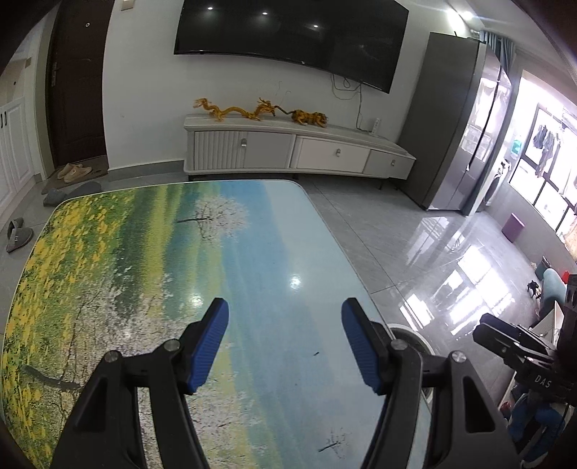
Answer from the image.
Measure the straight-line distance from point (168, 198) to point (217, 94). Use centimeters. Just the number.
112.3
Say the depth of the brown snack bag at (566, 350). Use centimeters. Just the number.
not in view
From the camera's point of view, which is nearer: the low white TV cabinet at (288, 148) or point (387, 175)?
low white TV cabinet at (288, 148)
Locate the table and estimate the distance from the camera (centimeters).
(144, 260), 26.2 centimetres
